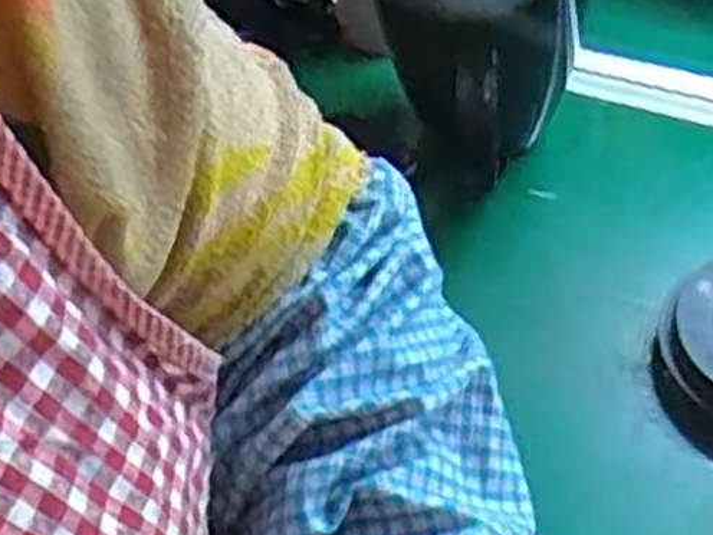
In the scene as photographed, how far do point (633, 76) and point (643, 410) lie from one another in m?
0.271

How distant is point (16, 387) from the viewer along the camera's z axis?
246 millimetres

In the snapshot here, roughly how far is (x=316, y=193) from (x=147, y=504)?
0.118m

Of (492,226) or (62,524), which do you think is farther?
(492,226)

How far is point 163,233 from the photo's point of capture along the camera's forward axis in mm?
298

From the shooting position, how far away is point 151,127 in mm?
294

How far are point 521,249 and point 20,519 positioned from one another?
461 mm

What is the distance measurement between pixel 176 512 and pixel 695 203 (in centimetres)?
48.0

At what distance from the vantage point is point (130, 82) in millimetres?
288

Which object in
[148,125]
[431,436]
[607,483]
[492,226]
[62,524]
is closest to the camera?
[62,524]

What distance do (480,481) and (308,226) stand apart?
97 mm

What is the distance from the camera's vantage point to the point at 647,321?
605mm

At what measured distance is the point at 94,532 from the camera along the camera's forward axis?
256mm

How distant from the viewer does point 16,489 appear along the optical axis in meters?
0.242

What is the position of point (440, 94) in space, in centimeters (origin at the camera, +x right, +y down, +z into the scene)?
(5.0, -10.2, 65.2)

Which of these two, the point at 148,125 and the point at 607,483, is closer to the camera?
the point at 148,125

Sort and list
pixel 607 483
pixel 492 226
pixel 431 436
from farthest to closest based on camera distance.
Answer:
pixel 492 226 > pixel 607 483 > pixel 431 436

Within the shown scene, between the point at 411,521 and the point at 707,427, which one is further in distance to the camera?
the point at 707,427

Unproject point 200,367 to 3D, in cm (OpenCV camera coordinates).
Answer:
(-4.3, 2.8, 30.8)

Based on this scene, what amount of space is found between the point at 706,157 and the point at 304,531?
474 millimetres

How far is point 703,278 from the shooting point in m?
0.611

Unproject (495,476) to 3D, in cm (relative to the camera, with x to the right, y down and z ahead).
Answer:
(4.4, 6.7, 34.8)

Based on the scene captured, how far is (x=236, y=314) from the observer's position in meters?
0.337
